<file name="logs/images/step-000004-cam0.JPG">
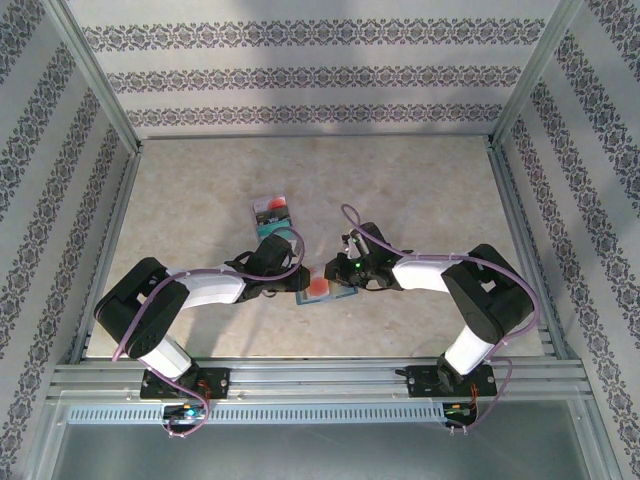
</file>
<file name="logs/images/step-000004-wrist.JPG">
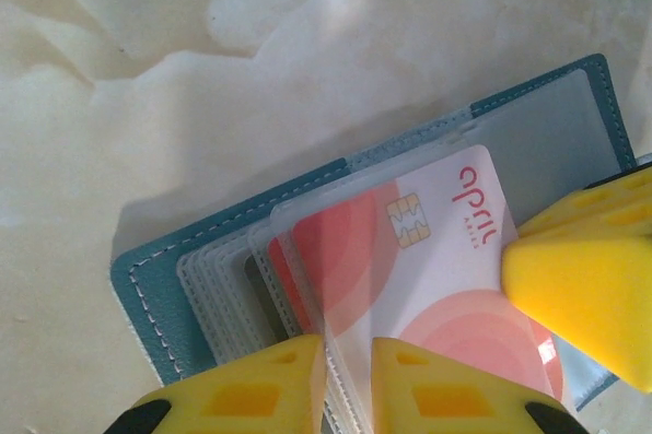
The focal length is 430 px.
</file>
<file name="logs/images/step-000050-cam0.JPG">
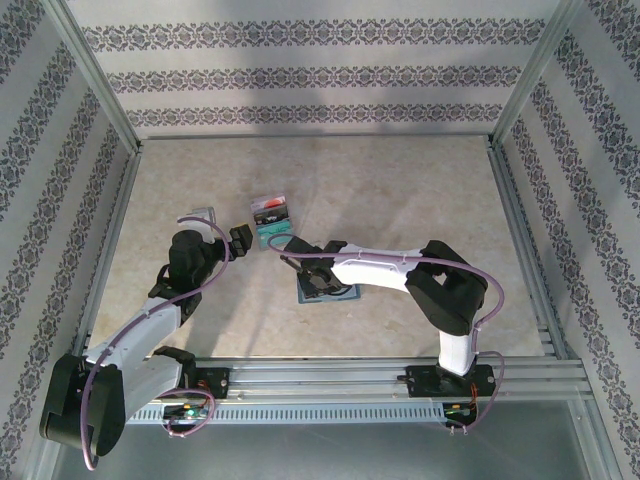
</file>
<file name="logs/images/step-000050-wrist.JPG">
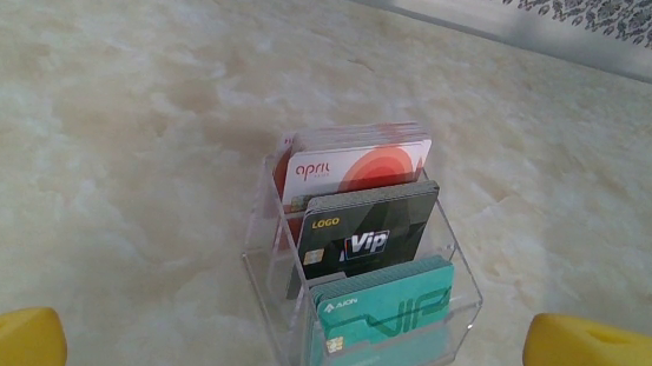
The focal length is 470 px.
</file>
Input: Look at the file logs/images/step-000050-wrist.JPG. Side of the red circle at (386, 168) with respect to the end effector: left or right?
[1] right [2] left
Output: [1] right
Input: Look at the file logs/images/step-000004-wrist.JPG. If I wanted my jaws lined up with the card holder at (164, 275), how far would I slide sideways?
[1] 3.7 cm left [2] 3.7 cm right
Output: [1] 3.7 cm left
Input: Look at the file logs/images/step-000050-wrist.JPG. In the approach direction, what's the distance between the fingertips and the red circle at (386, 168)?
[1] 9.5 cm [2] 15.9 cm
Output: [2] 15.9 cm
